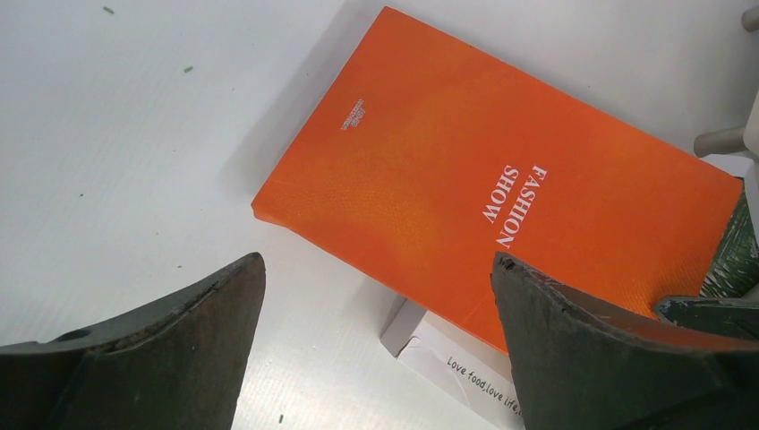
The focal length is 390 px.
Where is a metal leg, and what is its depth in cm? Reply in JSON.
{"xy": [720, 142], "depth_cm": 36.8}
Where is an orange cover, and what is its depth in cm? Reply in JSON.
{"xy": [451, 165], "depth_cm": 25.5}
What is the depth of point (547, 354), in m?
0.101
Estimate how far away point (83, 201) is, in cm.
25.2
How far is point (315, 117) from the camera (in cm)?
26.4
